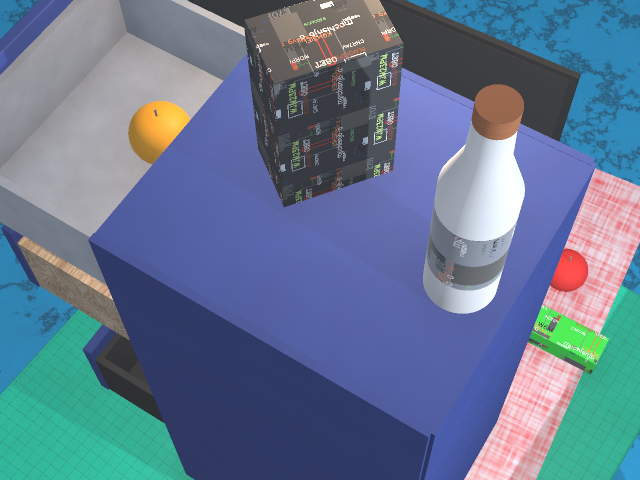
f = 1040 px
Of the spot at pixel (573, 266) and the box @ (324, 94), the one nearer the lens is the box @ (324, 94).
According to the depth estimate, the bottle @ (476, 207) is 69cm from the camera.
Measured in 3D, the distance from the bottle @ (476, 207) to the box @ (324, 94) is 15cm.
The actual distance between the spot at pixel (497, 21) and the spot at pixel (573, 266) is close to 154cm.
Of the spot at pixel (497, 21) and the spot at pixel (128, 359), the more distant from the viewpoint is the spot at pixel (497, 21).
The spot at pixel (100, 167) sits 104cm from the camera.
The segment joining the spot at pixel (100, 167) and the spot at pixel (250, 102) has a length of 20cm.
